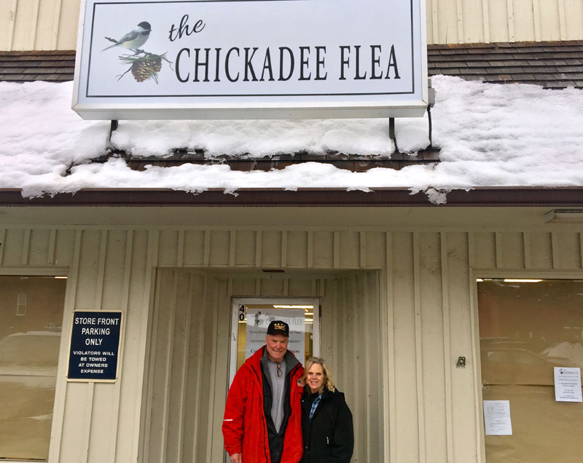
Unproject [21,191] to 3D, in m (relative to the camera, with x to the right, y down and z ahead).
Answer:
(-2.00, -0.30, 3.70)

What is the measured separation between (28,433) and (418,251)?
3.92m

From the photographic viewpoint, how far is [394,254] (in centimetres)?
450

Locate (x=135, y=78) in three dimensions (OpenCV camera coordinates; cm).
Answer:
(-138, -135, 441)

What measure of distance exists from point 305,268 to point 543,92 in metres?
2.69

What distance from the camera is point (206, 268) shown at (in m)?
4.86

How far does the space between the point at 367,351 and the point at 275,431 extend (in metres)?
1.20

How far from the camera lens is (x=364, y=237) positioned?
4520 millimetres

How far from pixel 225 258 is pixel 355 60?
2.09m

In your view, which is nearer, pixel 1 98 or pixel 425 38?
pixel 425 38

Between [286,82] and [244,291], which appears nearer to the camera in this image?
[286,82]

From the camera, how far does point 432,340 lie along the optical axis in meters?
4.35

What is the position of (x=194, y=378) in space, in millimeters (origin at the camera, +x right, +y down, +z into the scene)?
(-1002, 1520, 5160)

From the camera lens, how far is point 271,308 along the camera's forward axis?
18.3ft

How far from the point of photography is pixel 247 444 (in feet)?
13.2

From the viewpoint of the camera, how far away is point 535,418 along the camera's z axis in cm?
435

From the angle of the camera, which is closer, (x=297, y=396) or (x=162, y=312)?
(x=297, y=396)

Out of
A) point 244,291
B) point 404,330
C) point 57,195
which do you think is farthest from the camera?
point 244,291

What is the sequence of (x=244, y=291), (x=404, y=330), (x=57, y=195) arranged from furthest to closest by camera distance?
(x=244, y=291) → (x=404, y=330) → (x=57, y=195)

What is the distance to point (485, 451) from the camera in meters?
4.31

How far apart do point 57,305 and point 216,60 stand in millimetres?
2740

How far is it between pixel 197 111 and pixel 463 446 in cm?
361

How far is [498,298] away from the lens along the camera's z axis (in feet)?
14.9
